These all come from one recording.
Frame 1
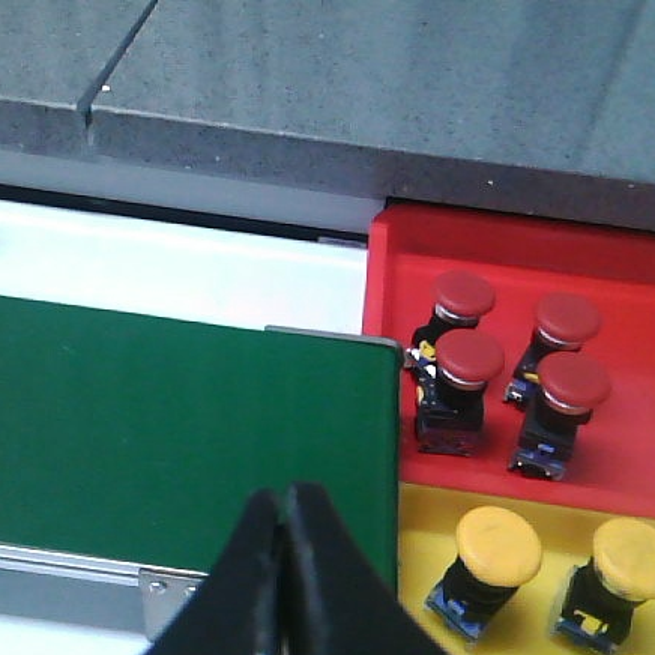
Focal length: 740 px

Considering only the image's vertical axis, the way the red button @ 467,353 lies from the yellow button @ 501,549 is up.
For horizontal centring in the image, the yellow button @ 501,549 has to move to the left.
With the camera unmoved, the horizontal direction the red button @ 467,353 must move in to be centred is left.
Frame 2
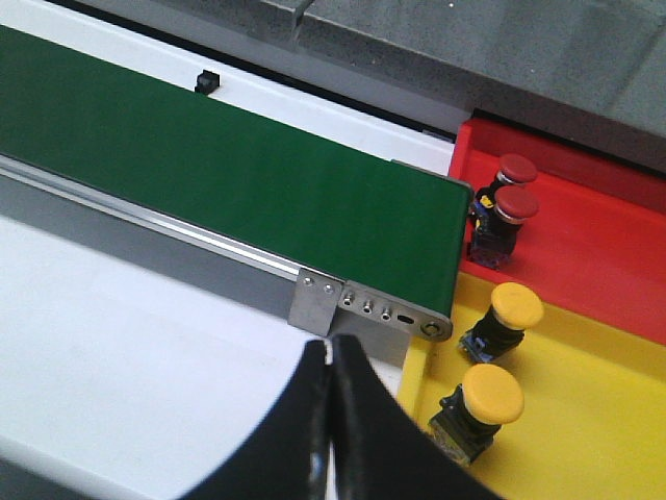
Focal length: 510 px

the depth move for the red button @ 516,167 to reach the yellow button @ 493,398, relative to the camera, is closer
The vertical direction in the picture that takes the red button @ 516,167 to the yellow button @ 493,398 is down.
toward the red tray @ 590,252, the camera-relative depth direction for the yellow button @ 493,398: farther
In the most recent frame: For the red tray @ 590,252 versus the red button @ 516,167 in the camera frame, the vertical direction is down.
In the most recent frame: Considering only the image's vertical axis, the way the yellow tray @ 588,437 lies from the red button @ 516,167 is down.
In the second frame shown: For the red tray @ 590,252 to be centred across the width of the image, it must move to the left.
